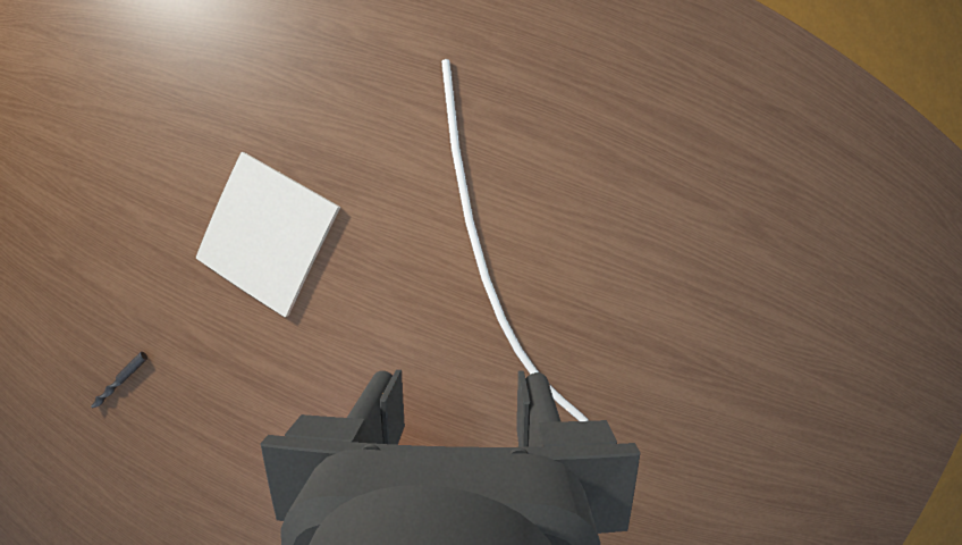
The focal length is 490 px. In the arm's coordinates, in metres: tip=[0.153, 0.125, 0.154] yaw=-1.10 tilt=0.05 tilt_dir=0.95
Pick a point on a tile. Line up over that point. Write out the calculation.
Tile: at (266, 233)
Spot straight below the gripper: (478, 319)
Offset right in the picture: about -0.142 m
Offset up in the picture: about 0.056 m
Picture right, in the arm's axes = (cos(yaw), sin(yaw)) = (cos(-1.10), sin(-1.10)) = (0.454, -0.891)
Picture up, in the arm's axes = (-sin(yaw), cos(yaw)) = (0.891, 0.454)
Move = offset right * picture right + offset up * picture up = -0.142 * (0.454, -0.891) + 0.056 * (0.891, 0.454) = (-0.015, 0.152) m
Goal = tip + move = (0.153, 0.125) + (-0.015, 0.152) = (0.138, 0.277) m
Length of the move = sqrt((-0.015)^2 + 0.152^2) = 0.153 m
Lined up before the move (within 0.02 m)? 0.153 >= 0.02, so no
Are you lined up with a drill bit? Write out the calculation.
Drill bit: at (121, 377)
Spot straight below the gripper: (478, 319)
Offset right in the picture: about -0.292 m
Offset up in the picture: about -0.058 m
Picture right, in the arm's axes = (cos(yaw), sin(yaw)) = (cos(-1.10), sin(-1.10)) = (0.454, -0.891)
Picture up, in the arm's axes = (-sin(yaw), cos(yaw)) = (0.891, 0.454)
Move = offset right * picture right + offset up * picture up = -0.292 * (0.454, -0.891) + (-0.058) * (0.891, 0.454) = (-0.184, 0.234) m
Goal = tip + move = (0.153, 0.125) + (-0.184, 0.234) = (-0.031, 0.359) m
Length of the move = sqrt((-0.184)^2 + 0.234^2) = 0.298 m
Lined up (within 0.02 m)? 0.298 >= 0.02, so no
